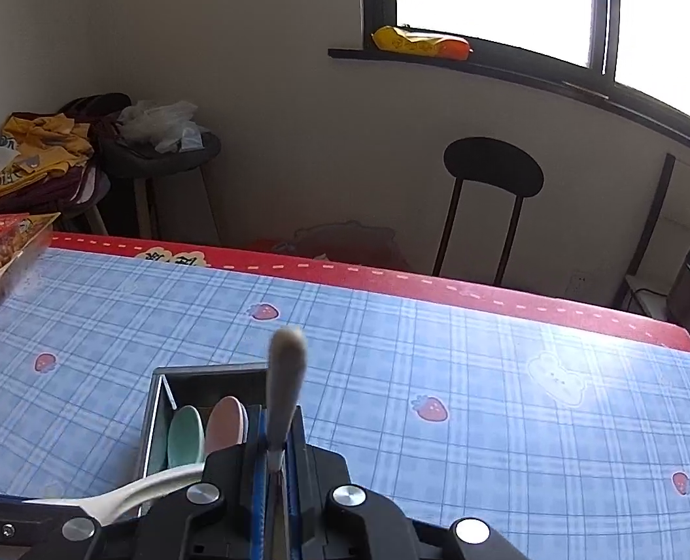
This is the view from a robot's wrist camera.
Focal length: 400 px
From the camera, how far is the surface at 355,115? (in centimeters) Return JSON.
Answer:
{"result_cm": 102.7}
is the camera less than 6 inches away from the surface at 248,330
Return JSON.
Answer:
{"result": false}
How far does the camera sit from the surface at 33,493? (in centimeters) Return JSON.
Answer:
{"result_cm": 19.7}
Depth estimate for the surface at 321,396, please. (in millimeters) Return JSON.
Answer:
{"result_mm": 307}
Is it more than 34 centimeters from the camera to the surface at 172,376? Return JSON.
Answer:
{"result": false}
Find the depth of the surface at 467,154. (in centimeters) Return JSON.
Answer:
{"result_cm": 89.7}
